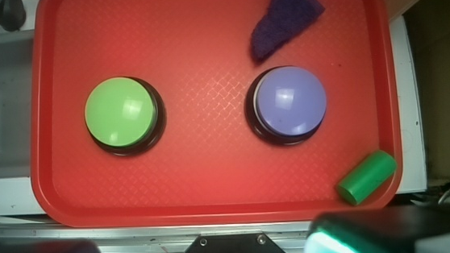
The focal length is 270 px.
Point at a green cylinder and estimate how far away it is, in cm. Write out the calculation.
Pixel: (366, 176)
Edges: (343, 198), (391, 156)
Size in the image = sqrt((391 - 343)^2 + (198 - 156)^2) = 64 px
Actual size ≈ 6.8 cm
Depth = focal length * actual size / size in the image = 270 * 6.8 / 64 = 28.7 cm
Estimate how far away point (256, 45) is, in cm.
28.2
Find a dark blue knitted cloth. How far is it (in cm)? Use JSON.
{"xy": [283, 12], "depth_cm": 28.8}
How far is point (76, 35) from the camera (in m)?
0.304
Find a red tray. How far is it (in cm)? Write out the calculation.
Pixel: (198, 52)
Edges: (32, 95), (395, 95)
Size in the image = 395 - 32 = 363 px
Actual size ≈ 40.4 cm
Depth = focal length * actual size / size in the image = 270 * 40.4 / 363 = 30.0 cm
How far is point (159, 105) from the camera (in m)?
0.277
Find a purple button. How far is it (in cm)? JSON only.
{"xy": [289, 100], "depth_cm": 26.4}
